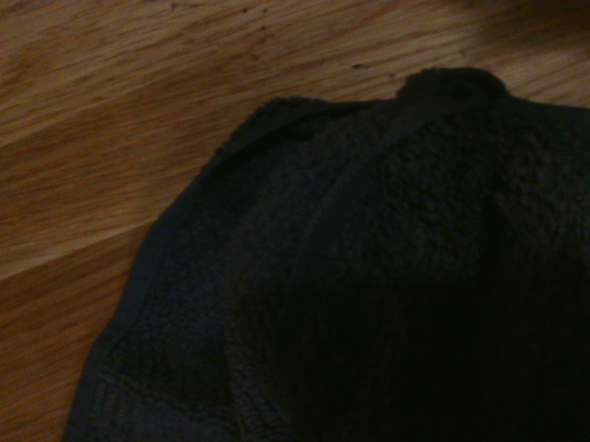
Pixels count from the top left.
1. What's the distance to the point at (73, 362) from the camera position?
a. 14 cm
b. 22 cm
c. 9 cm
b.
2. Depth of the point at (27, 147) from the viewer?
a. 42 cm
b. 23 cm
b.
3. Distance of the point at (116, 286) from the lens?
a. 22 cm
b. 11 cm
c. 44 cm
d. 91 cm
a.
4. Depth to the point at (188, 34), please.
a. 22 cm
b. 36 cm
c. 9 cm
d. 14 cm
a.
